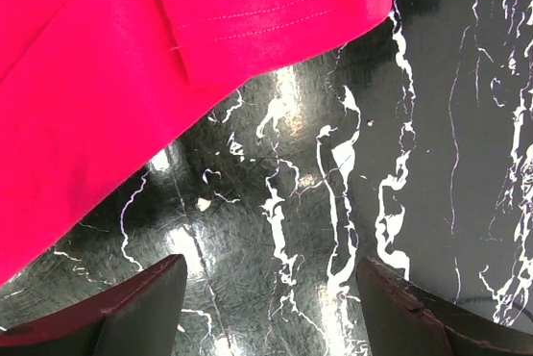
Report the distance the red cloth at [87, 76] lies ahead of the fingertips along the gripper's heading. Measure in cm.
approximately 4.0cm

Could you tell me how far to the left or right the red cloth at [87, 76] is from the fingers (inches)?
left 2.5in

